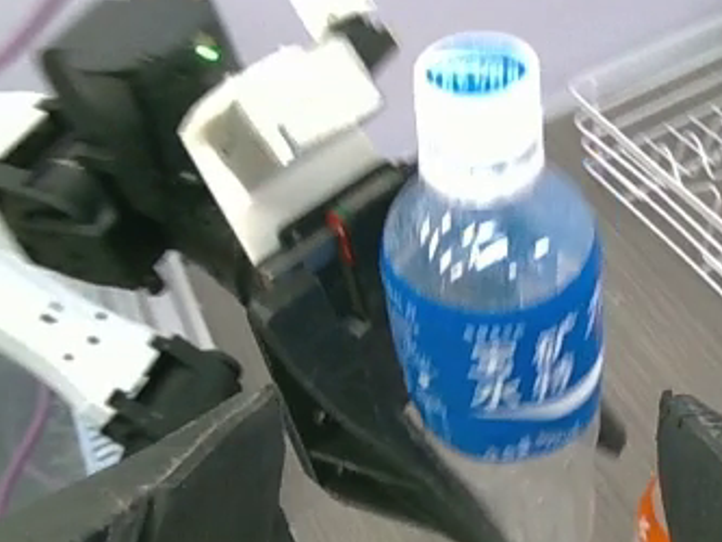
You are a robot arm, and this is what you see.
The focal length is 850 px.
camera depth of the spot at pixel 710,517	10.7 centimeters
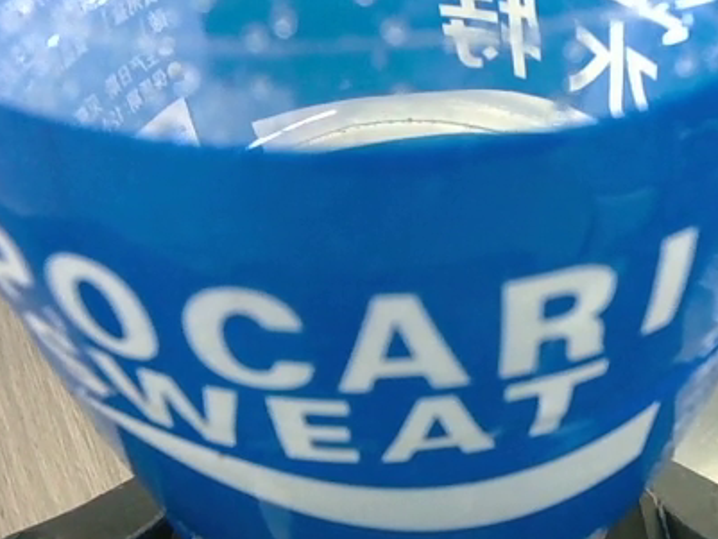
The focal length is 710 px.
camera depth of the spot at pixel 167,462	6.2 centimeters
